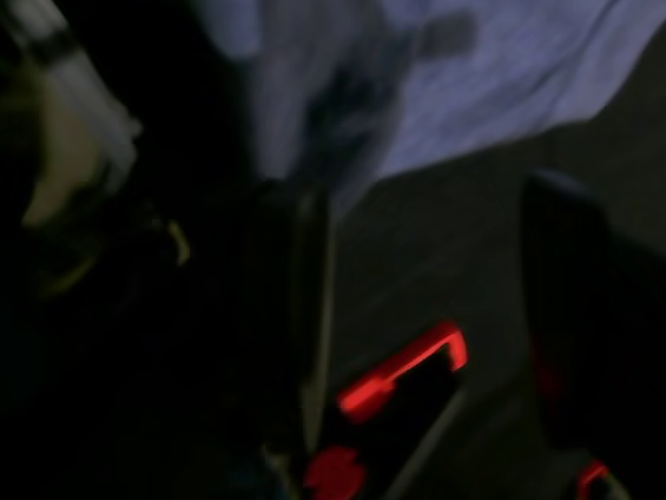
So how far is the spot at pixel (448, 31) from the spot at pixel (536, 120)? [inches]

2.4 in

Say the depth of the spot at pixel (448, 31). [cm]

17.4 cm

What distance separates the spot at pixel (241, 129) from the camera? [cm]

16.7 cm

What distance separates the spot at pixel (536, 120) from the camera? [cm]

21.9 cm

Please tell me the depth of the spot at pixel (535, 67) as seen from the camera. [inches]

7.9 in

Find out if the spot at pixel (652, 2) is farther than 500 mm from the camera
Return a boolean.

False

